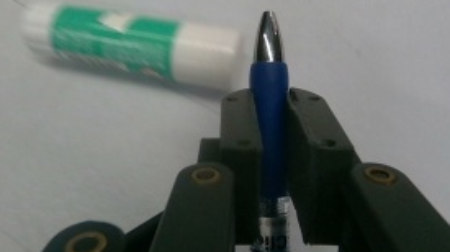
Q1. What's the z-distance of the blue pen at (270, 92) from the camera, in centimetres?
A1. About 10 cm.

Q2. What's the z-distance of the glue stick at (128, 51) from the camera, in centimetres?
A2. About 15 cm.

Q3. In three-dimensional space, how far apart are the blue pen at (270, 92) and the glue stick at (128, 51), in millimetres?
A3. ~76 mm

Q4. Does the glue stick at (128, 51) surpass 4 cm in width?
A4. Nope.

